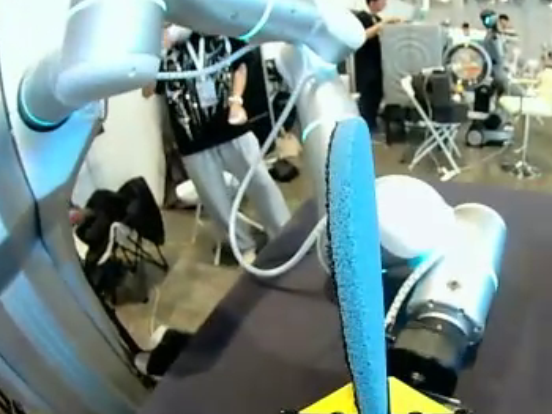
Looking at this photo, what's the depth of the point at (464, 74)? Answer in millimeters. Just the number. 2553
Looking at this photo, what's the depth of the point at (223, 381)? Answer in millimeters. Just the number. 411
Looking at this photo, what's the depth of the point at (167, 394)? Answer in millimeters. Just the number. 413
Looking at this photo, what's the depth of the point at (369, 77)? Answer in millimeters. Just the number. 3233
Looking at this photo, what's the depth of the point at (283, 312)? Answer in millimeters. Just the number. 502
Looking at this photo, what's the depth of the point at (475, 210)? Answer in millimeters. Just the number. 390
